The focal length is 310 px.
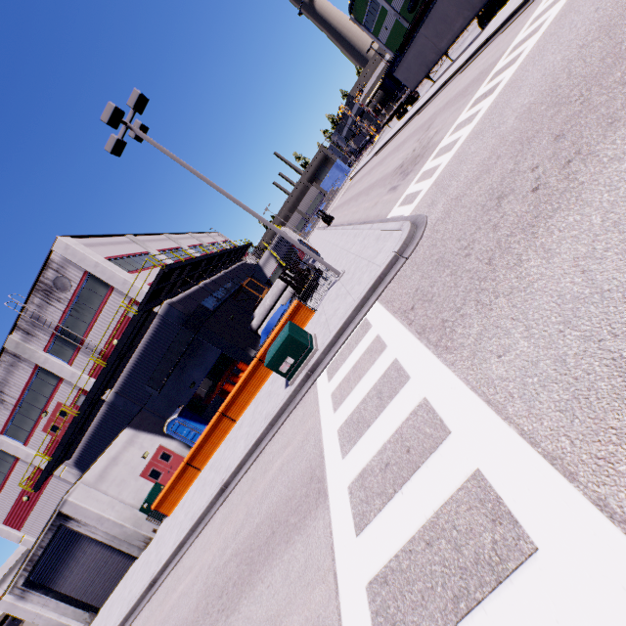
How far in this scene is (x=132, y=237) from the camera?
2809 cm

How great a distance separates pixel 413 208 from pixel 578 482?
383 inches

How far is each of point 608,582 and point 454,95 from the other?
20.3m

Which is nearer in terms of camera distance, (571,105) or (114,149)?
(571,105)

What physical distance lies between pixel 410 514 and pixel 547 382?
204 centimetres

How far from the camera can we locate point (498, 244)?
509 cm

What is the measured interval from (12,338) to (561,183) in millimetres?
29797

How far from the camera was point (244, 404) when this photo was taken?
14.6 meters

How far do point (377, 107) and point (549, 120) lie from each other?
81791mm

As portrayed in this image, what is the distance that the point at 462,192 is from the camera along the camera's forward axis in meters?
7.72

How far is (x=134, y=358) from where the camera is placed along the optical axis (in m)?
22.4

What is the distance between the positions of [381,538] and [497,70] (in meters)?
15.3

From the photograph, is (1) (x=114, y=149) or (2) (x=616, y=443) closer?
(2) (x=616, y=443)

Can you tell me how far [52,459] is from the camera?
20609mm

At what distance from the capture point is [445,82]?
20.9 metres

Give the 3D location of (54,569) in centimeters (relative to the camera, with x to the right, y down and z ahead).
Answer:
(-1427, 1416, 1727)

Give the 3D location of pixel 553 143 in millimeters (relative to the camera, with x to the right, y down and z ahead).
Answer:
(4148, -2931, 5406)

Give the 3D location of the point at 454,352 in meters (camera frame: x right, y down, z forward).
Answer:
(2.02, 0.57, 4.48)

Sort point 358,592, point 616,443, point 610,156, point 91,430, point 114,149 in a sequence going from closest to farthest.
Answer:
point 616,443 < point 358,592 < point 610,156 < point 114,149 < point 91,430

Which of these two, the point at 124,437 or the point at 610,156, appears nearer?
the point at 610,156

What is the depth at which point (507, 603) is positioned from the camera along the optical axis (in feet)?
7.59

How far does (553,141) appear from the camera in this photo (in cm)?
544

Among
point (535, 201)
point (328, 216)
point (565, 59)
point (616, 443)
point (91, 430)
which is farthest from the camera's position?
point (328, 216)
